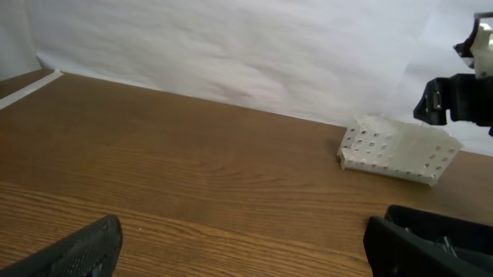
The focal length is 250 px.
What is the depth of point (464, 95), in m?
0.331
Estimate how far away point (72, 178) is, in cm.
34.3
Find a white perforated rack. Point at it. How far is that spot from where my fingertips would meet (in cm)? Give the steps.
Where the fingertips would meet: at (241, 231), depth ≈ 9.6 cm
White perforated rack: at (406, 151), depth ≈ 45.1 cm
Ahead = object depth − fingertip depth = 45.1 − 9.6 = 35.5 cm
Right of the fingertips ≈ 30.1 cm
Down from the fingertips ≈ -1.4 cm
Total distance = √(ahead² + right² + down²) = √(35.5² + 30.1² + (-1.4)²) = 46.6 cm
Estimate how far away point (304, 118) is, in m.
0.638
